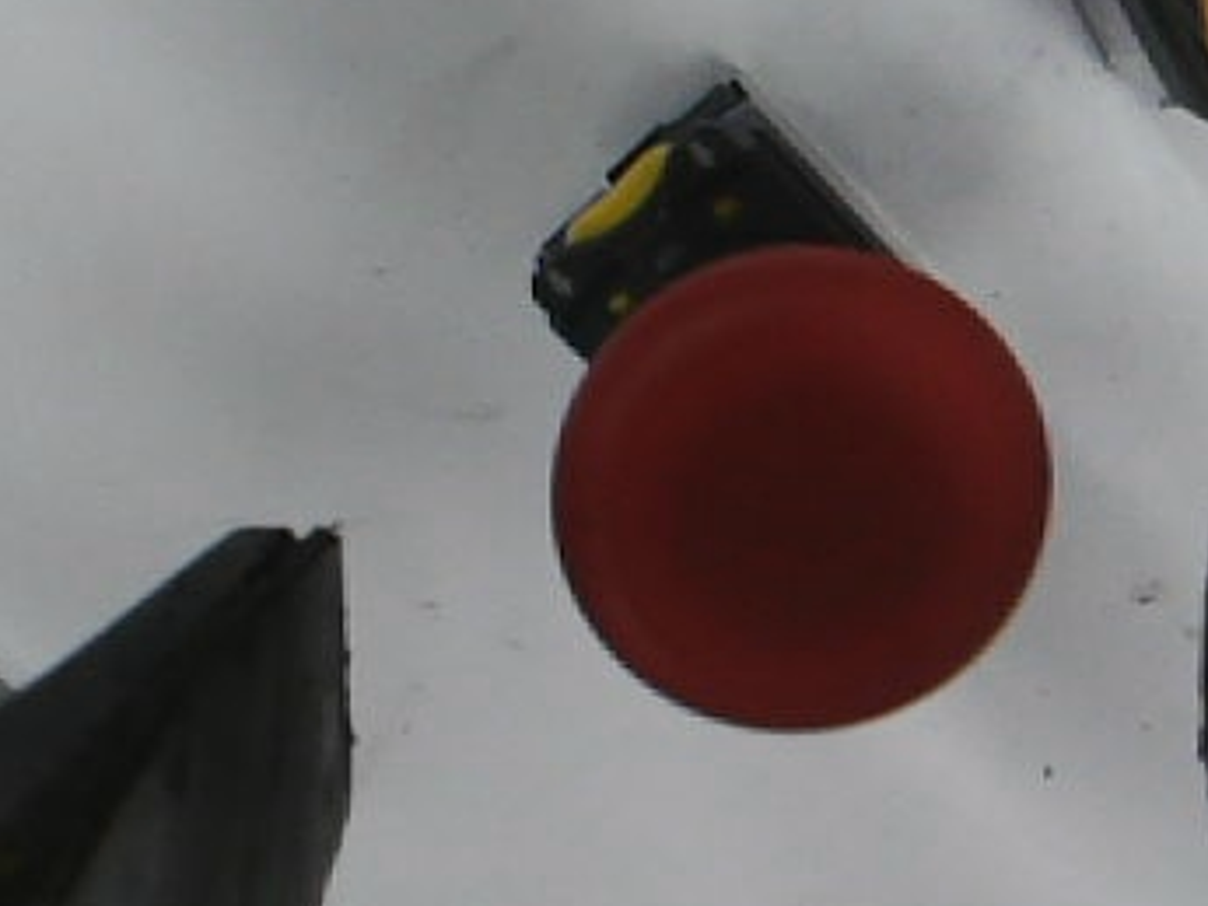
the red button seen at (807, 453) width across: 38 mm.
